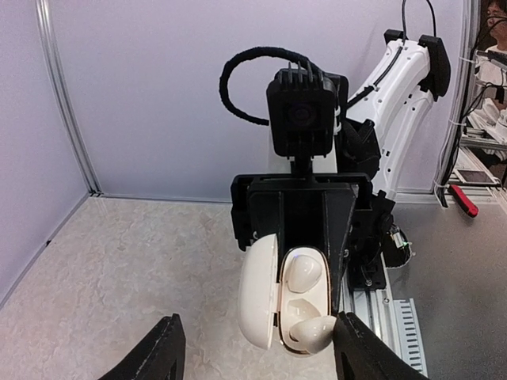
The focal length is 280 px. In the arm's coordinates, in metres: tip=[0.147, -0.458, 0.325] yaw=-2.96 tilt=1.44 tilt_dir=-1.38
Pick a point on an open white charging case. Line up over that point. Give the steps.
Open white charging case: at (304, 304)
Going straight down, the gripper lands at: (258, 334)
Error right in the picture ~ 0.020 m
Error up in the picture ~ 0.016 m
Picture right, in the arm's axes = (cos(yaw), sin(yaw)) = (cos(-2.96), sin(-2.96)) = (-0.984, -0.181)
Picture up, in the arm's axes = (-sin(yaw), cos(yaw)) = (0.181, -0.984)
Move = error right * picture right + error up * picture up = 0.020 * (-0.984, -0.181) + 0.016 * (0.181, -0.984) = (-0.017, -0.019) m
New position = tip + move = (0.147, -0.458) + (-0.017, -0.019) = (0.130, -0.477) m
Distance to move = sqrt((-0.017)**2 + (-0.019)**2) = 0.025 m
Lined up before moving (within 0.02 m)? 0.025 >= 0.02, so no
